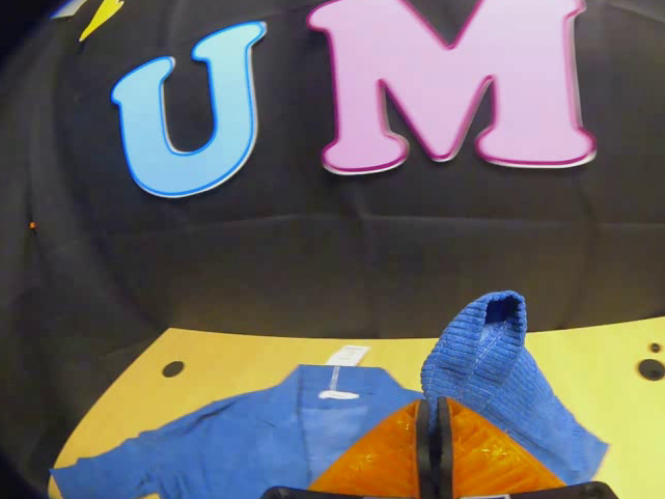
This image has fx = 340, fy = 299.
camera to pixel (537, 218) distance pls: 0.402 metres
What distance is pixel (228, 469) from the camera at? 0.312 metres
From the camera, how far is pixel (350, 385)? 0.467 metres
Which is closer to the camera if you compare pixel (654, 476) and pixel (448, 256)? pixel (654, 476)
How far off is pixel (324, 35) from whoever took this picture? 0.387 metres
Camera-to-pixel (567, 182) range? 0.360 metres
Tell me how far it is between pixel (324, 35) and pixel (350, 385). 0.583 metres
